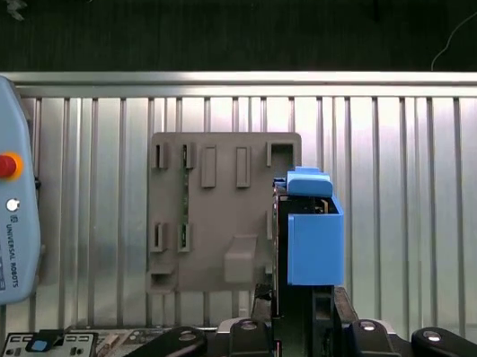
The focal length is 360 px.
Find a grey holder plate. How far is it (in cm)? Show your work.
Position in the image: (217, 210)
Endpoints: (224, 133), (224, 291)
Span in pixels = 291 − 133 = 158 px
Actual span ≈ 21.6 cm
Distance from the camera = focal length × actual span ÷ span in pixels = 360 × 21.6 ÷ 158 = 49.2 cm
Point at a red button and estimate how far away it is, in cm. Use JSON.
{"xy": [3, 166], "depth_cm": 43.4}
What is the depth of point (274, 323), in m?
0.127
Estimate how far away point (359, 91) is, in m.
0.509
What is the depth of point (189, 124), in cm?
49.9
